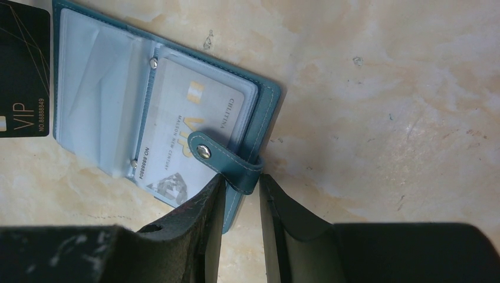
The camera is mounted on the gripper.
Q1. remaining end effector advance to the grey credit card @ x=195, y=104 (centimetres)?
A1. Roughly 3 centimetres ahead of the tips.

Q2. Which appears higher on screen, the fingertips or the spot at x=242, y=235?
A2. In the picture, the fingertips appear higher than the spot at x=242, y=235.

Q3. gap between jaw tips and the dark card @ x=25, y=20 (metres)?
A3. 0.16 metres in a straight line.

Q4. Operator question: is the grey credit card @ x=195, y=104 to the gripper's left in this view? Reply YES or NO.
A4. YES

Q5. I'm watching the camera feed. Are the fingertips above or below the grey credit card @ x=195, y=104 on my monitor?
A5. In the picture, the fingertips are below the grey credit card @ x=195, y=104.

